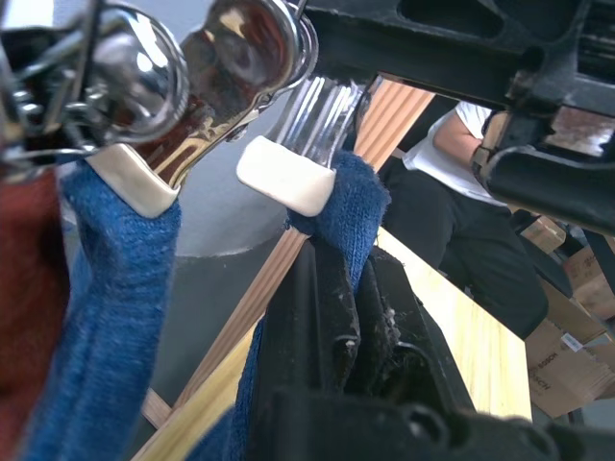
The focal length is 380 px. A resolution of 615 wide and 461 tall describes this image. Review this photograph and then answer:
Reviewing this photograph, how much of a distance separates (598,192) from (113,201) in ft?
0.312

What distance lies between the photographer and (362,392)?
0.065 meters

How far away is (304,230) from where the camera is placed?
3.30 inches

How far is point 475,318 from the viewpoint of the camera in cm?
39.9

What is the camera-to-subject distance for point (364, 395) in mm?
65

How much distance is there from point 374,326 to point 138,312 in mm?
59

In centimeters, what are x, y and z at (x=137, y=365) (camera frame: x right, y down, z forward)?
(-4.3, 3.4, 9.7)

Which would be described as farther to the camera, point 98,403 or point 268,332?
point 98,403

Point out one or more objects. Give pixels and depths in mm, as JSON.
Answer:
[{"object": "silver clip", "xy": [289, 182], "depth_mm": 84}, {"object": "seated person", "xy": [452, 145], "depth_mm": 937}, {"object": "blue sock", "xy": [95, 317], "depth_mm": 90}]

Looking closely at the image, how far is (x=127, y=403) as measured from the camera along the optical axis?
0.099 m

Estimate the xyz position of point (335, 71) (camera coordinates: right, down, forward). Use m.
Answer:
(0.007, -0.034, 0.079)

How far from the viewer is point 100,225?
0.285ft

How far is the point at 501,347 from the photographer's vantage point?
1.245 ft

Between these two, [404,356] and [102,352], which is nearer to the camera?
[404,356]

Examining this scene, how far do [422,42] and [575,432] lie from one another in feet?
0.225

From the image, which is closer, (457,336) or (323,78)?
(323,78)

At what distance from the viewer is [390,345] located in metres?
0.061
